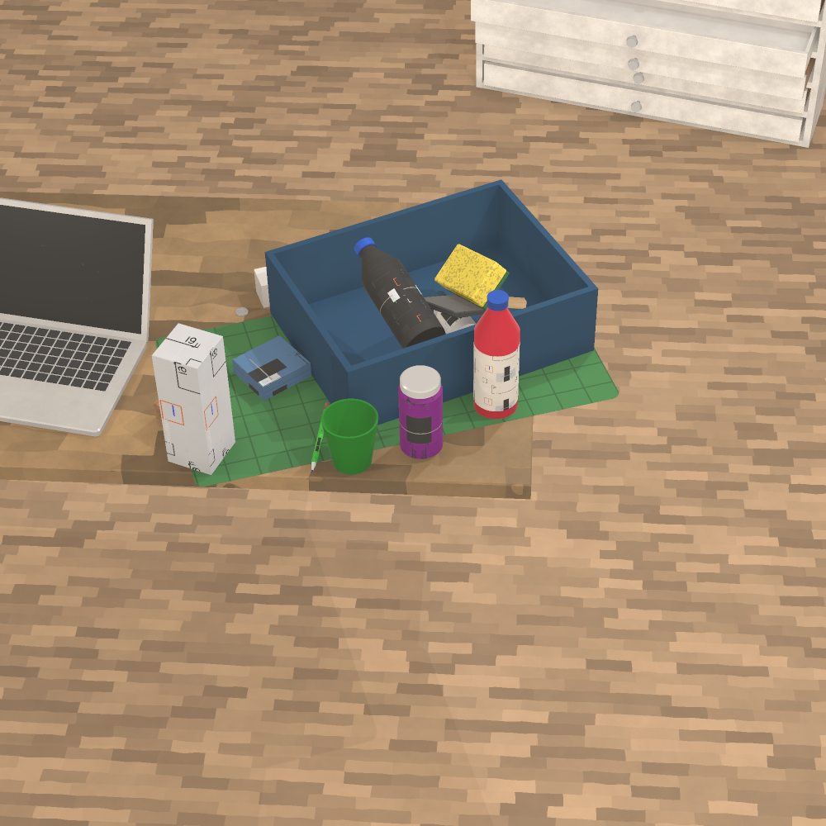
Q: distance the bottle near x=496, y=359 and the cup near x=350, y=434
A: approx 0.23 m
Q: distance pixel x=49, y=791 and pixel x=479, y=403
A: approx 1.09 m
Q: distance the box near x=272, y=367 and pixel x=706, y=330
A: approx 1.54 m
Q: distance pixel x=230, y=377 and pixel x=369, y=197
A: approx 1.69 m
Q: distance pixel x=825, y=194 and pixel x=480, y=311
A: approx 1.88 m
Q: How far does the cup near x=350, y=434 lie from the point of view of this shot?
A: The cup near x=350, y=434 sits about 2.53 m away.
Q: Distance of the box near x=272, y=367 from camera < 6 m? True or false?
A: True
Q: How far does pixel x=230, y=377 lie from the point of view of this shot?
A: Estimated at 2.66 m.
